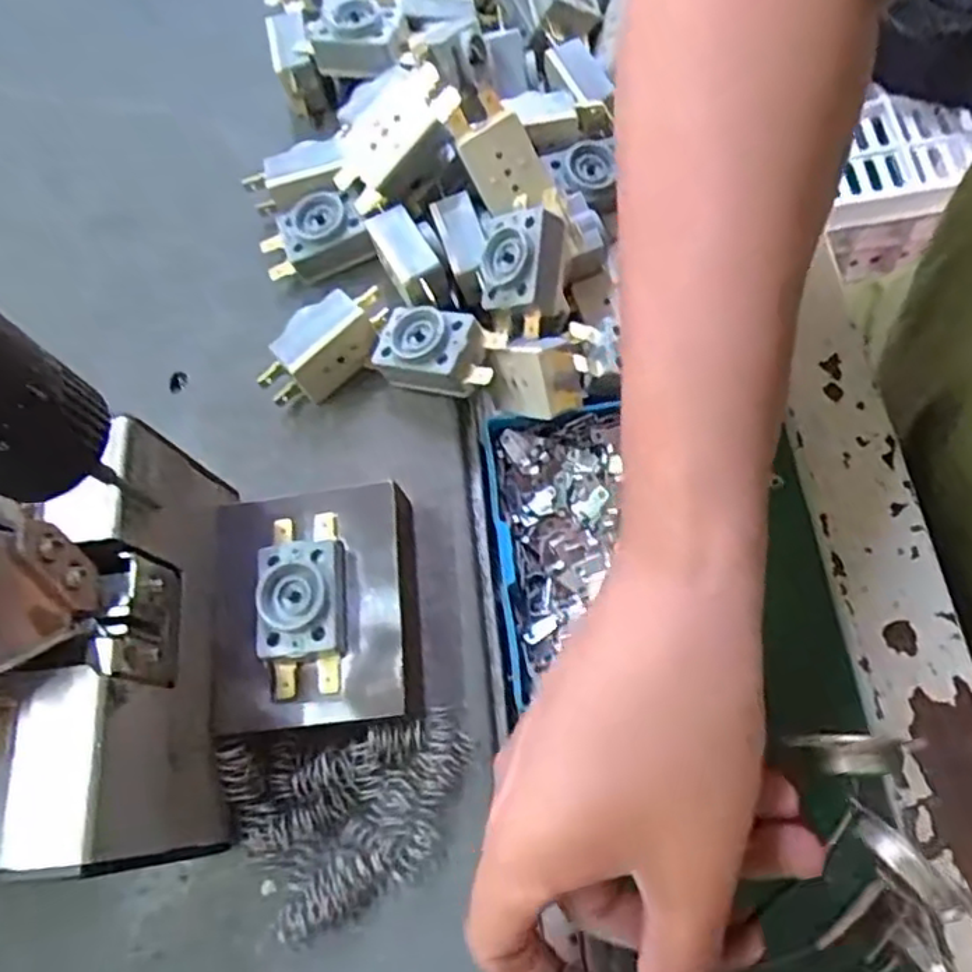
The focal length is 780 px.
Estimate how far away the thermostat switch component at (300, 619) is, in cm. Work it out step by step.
Endpoints: (288, 517), (290, 701)
Actual span ≈ 6.1 cm
Span in pixels = √((290 − 288)² + (701 − 517)²) = 184 px
Depth = focal length × actual span / span in pixels = 780 × 6.1 / 184 = 25.9 cm
